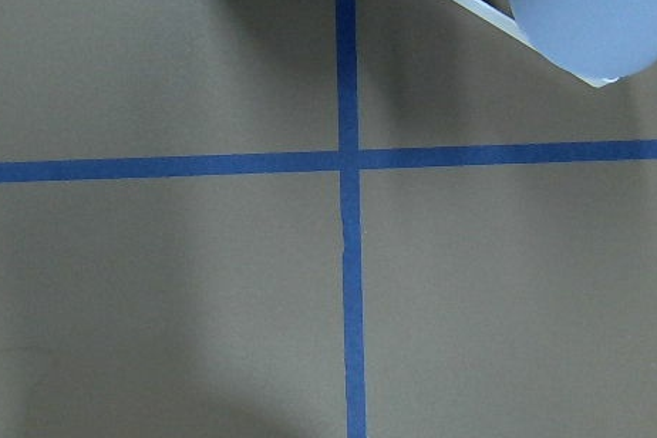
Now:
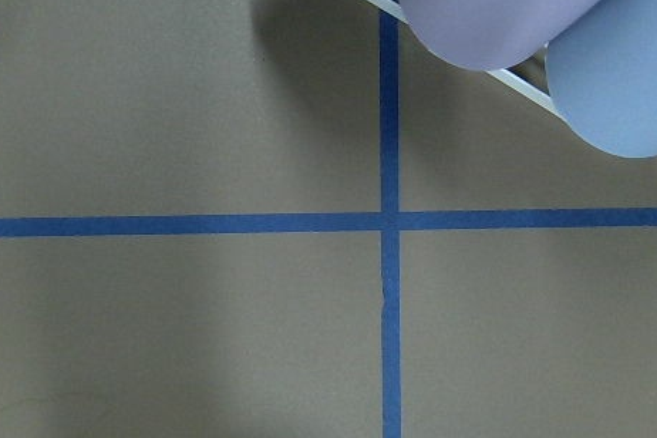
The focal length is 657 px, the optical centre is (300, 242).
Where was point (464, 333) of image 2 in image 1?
[429, 277]
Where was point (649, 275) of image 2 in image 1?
[623, 212]
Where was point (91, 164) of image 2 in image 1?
[30, 104]
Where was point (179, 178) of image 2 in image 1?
[125, 118]
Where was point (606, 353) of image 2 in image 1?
[578, 295]
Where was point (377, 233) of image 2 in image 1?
[336, 174]
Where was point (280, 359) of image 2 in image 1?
[237, 307]
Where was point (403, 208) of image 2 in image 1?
[363, 145]
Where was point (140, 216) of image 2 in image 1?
[84, 160]
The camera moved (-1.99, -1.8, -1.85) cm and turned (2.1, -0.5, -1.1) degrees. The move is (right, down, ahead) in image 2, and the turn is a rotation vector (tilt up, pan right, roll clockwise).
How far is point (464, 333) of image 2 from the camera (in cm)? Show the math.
In image 1: (429, 277)
Lens distortion: small
Corrected for the turn = (429, 277) rotated by (-2.1, 0.5, 1.1) degrees = (434, 304)
Disparity in x = 434 - 464 = -30 px
Pixels from centre = 434 - 300 = 134 px
Depth = (focal length * move right - pixels from centre * move ahead) / disparity = (657 * (-1.99) - 134 * (-1.85)) / (-30) = (-1307.43 - (-247.9)) / (-30) = -1059.53 / (-30) = 35.3 cm
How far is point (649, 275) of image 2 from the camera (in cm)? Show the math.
In image 1: (623, 212)
Lens distortion: small
Corrected for the turn = (623, 212) rotated by (-2.1, 0.5, 1.1) degrees = (630, 242)
Disparity in y = 242 - 275 = -33 px
Pixels from centre = 242 - 242 = 0 px
Depth = (focal length * move down - pixels from centre * move ahead) / disparity = (657 * (-1.8) - 0 * (-1.85)) / (-33) = (-1182.6 - 0) / (-33) = -1182.6 / (-33) = 35.8 cm
